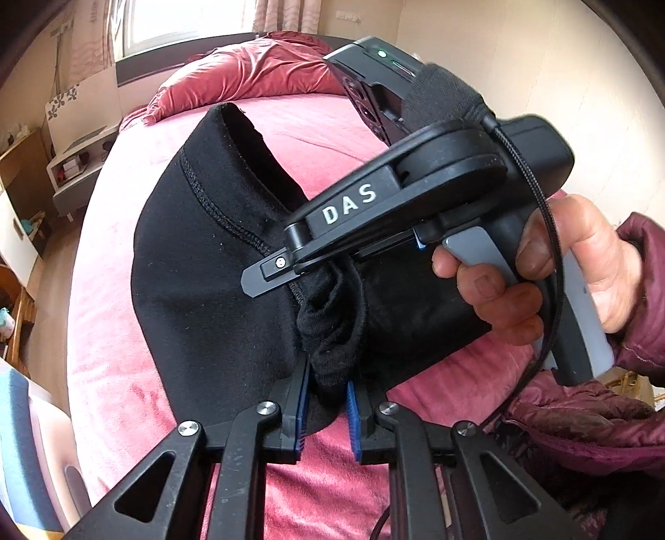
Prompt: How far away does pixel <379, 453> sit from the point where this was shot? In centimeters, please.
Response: 6.3 centimeters

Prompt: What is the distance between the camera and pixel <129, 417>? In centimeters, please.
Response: 16.3 centimeters

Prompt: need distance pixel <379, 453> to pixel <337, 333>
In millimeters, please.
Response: 50 millimeters

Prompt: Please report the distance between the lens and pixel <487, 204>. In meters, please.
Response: 0.067 meters

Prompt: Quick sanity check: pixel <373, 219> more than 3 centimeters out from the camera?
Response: Yes

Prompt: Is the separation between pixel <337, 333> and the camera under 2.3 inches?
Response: No

